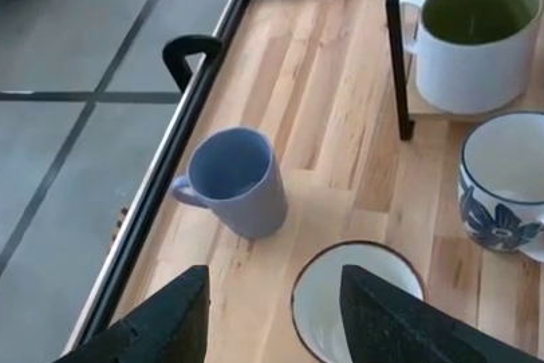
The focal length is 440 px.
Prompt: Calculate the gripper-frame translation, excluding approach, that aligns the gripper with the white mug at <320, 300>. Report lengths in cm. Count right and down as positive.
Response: (4.7, 11.5)

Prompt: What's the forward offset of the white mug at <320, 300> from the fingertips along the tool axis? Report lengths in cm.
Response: 17.9

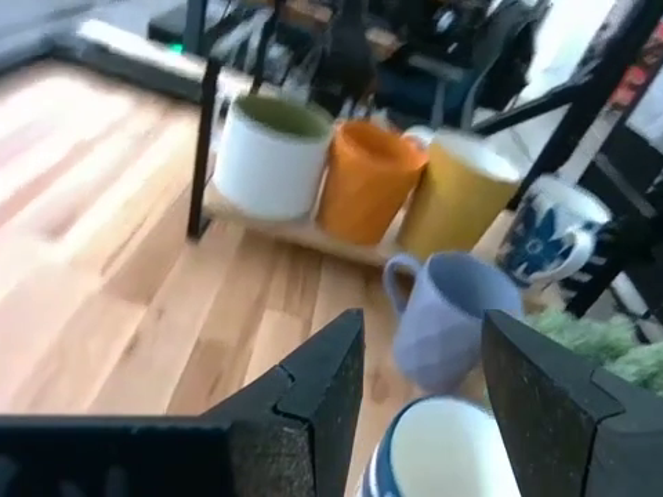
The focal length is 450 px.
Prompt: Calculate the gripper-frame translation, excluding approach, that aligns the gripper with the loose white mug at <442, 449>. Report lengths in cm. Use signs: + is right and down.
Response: (1.8, 12.4)

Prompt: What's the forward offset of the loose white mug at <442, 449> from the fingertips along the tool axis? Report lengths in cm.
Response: 9.1

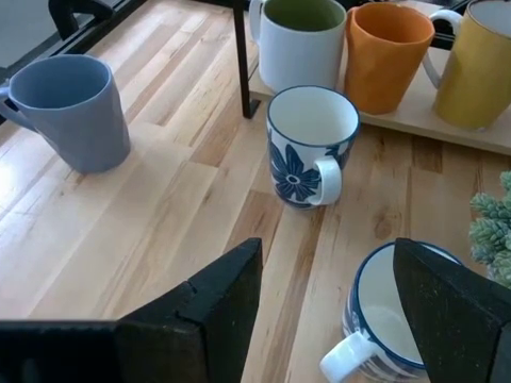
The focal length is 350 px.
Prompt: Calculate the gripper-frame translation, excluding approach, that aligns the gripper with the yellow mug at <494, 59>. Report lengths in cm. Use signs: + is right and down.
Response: (17.5, -6.6)

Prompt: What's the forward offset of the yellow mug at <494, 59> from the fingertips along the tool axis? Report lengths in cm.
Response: 25.8

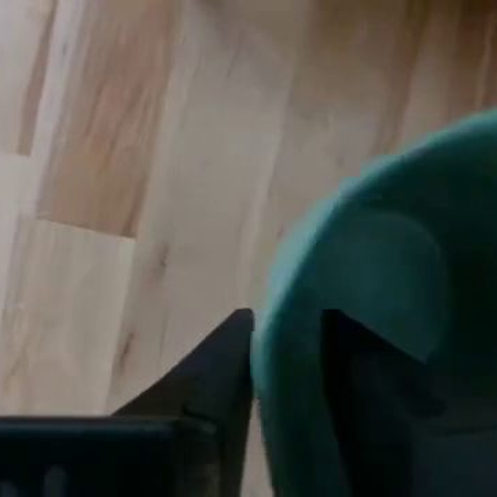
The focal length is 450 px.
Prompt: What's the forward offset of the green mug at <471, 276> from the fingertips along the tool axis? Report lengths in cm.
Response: 3.7

